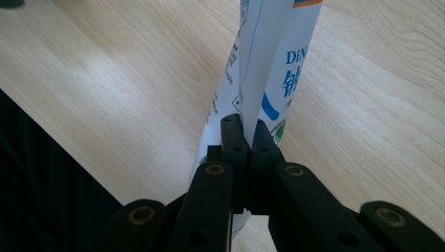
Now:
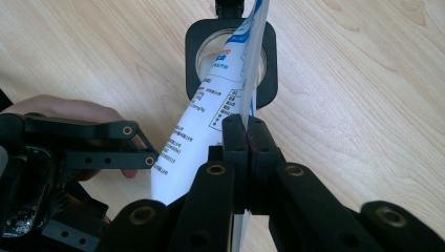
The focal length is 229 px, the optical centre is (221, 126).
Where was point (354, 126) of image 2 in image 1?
out of view
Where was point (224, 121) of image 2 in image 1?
moved
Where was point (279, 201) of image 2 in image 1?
on the gripper
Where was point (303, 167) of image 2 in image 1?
on the gripper
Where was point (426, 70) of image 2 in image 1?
out of view
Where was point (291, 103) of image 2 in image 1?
out of view
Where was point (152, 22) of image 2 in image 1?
out of view
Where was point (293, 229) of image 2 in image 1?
on the gripper
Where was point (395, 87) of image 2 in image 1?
out of view
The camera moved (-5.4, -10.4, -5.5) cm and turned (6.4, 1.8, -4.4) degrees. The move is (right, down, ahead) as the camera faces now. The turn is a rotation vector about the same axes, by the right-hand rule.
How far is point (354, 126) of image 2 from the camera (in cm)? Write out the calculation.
Match in image 1: out of view, so can't triangulate
Depth ≈ 26.0 cm
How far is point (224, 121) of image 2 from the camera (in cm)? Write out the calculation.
Match in image 1: it moved, so can't triangulate
Depth ≈ 10.8 cm
